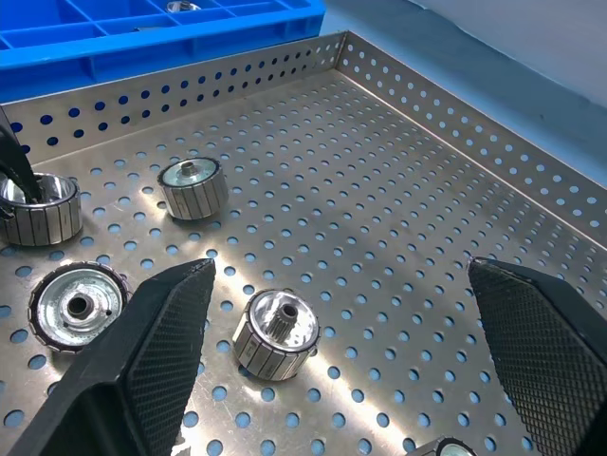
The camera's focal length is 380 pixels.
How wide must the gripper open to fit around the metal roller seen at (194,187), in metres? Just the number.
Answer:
0.037
